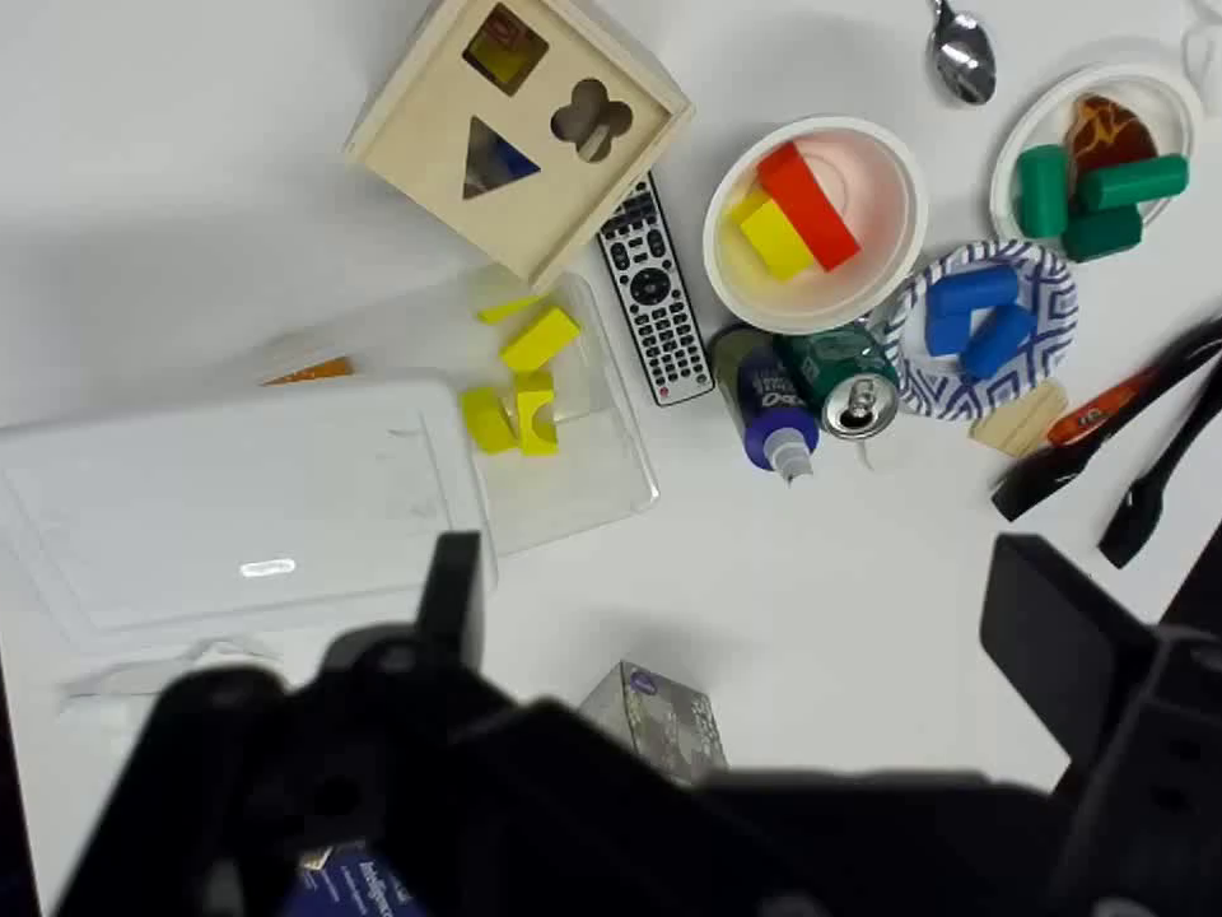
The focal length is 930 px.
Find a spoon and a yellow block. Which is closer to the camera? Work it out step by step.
Spoon: at (959, 46), depth ≈ 61.6 cm
Yellow block: at (551, 333), depth ≈ 70.6 cm
Comparison: 61.6 < 70.6
Answer: spoon
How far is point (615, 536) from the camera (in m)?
0.838
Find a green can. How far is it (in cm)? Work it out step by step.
Pixel: (839, 364)
Endpoints: (805, 397), (884, 353)
Apparent size = √((884 − 805)² + (397 − 353)²) = 90 px
True size ≈ 6.3 cm
Depth = focal length × true size ÷ apparent size = 930 × 6.3 ÷ 90 = 65.1 cm
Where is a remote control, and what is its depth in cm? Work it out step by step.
Pixel: (635, 243)
Endpoints: (619, 302), (683, 283)
Apparent size = √((683 − 619)² + (302 − 283)²) = 67 px
True size ≈ 4.9 cm
Depth = focal length × true size ÷ apparent size = 930 × 4.9 ÷ 67 = 68.0 cm
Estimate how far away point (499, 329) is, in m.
0.721
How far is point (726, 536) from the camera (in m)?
0.844
